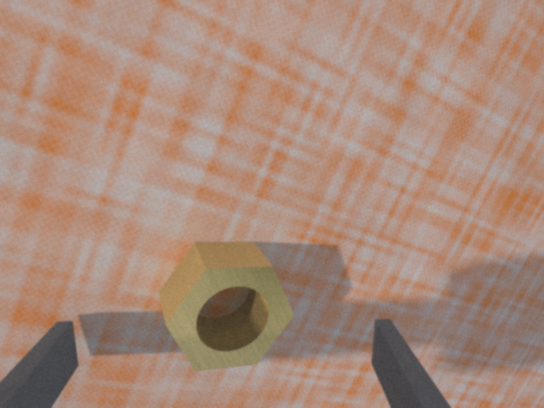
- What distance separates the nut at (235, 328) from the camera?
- About 15.2 cm.
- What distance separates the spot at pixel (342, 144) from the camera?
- About 15.4 cm.
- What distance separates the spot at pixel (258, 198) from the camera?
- About 14.9 cm.
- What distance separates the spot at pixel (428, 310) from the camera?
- About 19.9 cm.
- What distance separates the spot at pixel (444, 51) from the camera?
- About 15.7 cm.
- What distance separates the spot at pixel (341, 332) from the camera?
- About 18.5 cm.
